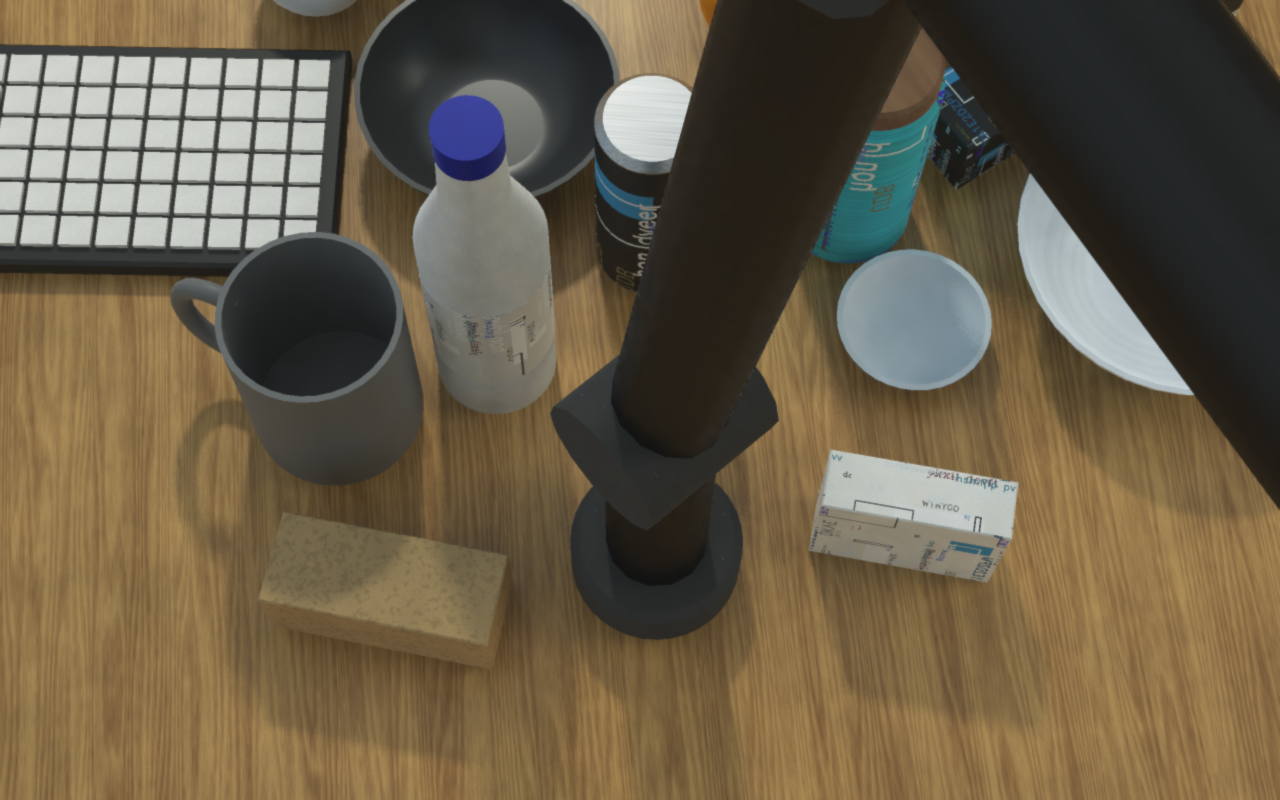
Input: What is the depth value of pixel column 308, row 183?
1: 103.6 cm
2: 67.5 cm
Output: 1
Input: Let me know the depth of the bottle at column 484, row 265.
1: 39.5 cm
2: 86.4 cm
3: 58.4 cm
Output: 2
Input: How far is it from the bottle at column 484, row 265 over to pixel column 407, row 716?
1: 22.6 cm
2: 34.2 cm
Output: 1
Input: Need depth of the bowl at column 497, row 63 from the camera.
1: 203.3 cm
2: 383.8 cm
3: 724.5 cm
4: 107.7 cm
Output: 4
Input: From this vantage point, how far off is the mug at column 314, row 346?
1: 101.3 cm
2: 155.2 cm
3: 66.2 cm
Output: 1
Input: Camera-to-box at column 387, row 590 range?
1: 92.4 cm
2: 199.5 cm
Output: 1
